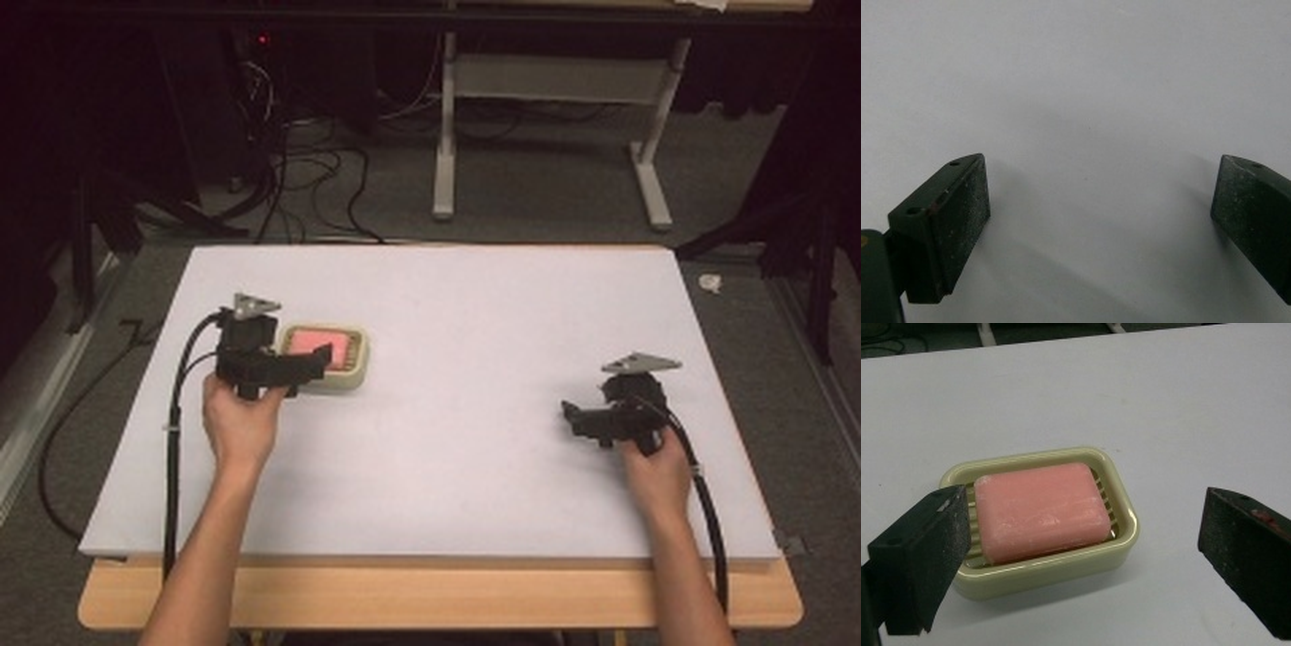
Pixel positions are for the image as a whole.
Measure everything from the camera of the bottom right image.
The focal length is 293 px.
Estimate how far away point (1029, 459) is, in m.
0.21
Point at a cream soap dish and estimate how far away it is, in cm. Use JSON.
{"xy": [1120, 548], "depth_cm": 17.9}
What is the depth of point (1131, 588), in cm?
19.6
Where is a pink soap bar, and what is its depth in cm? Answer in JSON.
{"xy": [1041, 510], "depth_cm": 17.1}
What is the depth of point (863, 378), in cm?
28.3
